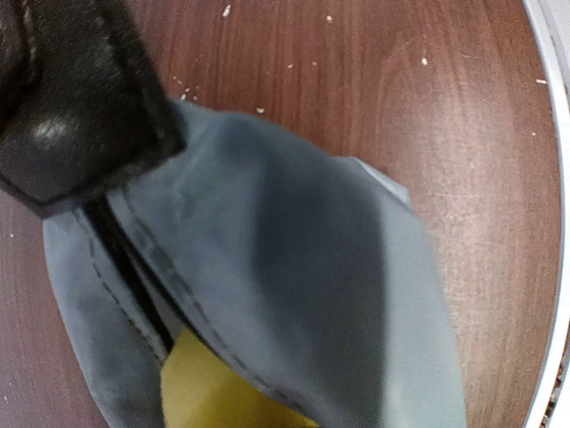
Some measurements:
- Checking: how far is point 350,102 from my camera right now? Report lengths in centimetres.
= 13.3
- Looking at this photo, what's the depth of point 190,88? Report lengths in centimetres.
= 15.3
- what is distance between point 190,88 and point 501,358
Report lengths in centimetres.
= 22.1
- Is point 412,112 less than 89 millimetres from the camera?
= no
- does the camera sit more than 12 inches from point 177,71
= no
